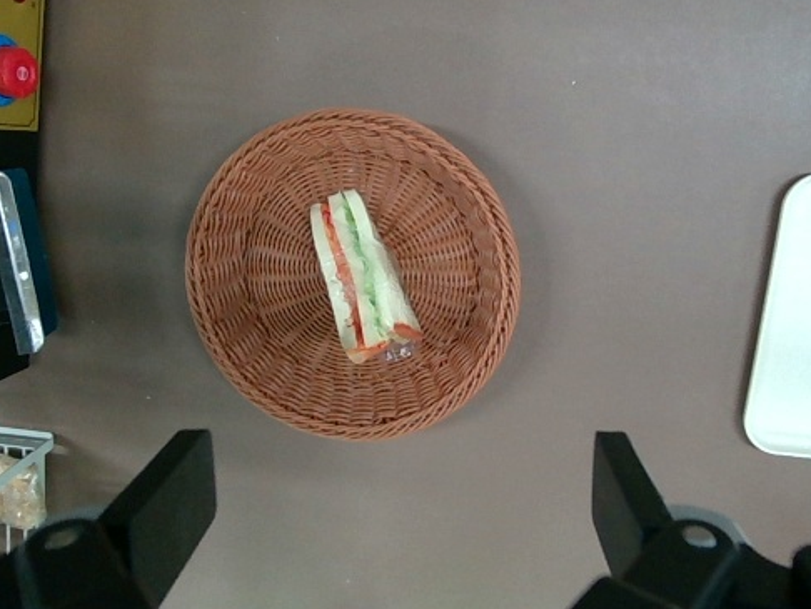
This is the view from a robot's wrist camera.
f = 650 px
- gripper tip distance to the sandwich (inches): 14
